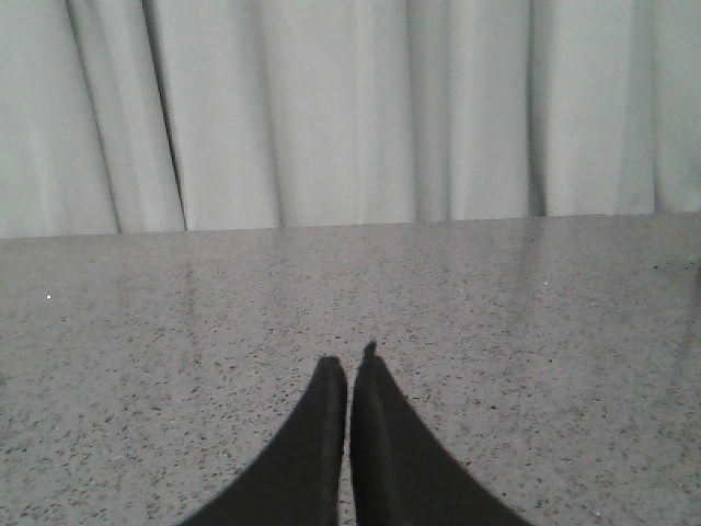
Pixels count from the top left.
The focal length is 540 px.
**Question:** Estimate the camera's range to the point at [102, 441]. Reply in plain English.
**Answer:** The depth is 26.8 centimetres.

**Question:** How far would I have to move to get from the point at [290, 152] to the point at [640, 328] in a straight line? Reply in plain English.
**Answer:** About 39.6 centimetres.

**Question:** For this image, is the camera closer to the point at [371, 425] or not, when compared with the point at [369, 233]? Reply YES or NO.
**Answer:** YES

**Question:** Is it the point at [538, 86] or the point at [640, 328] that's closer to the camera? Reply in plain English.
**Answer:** The point at [640, 328] is nearer.

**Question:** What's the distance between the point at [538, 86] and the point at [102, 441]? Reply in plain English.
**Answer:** Straight line: 55.1 centimetres.

